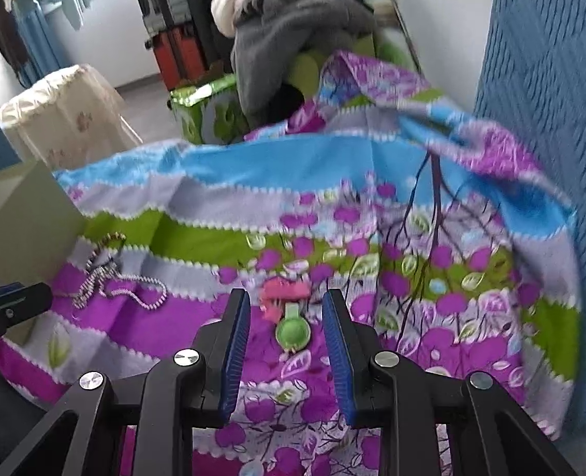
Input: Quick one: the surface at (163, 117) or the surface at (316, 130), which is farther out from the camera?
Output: The surface at (163, 117)
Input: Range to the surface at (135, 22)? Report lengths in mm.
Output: 1632 millimetres
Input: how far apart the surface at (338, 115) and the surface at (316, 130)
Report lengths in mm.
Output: 46 millimetres
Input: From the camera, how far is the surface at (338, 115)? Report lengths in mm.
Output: 518 millimetres
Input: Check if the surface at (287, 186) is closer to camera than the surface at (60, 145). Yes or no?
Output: Yes
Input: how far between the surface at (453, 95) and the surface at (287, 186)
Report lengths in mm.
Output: 417 millimetres
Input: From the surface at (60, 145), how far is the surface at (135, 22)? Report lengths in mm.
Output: 1751 millimetres
